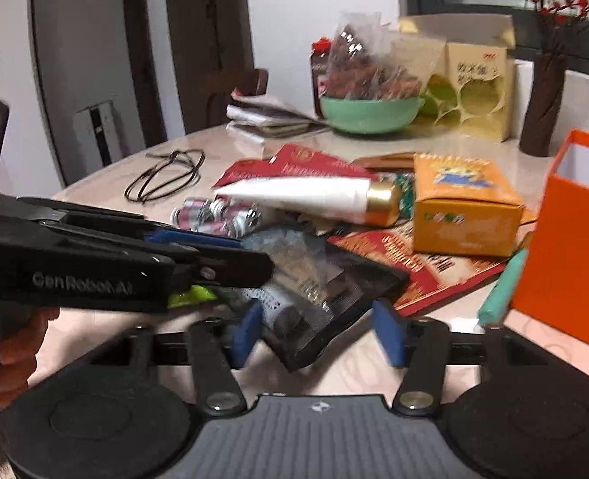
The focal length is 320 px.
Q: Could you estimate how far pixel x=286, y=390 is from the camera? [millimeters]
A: 163 millimeters.
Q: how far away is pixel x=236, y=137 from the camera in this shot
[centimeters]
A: 61.3 centimeters.
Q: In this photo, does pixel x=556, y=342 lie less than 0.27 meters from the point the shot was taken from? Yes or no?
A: Yes.
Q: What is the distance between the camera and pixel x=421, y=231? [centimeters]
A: 21.8 centimeters.
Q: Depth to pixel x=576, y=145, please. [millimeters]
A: 214 millimeters.
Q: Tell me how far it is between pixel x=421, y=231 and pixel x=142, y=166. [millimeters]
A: 510 millimeters.
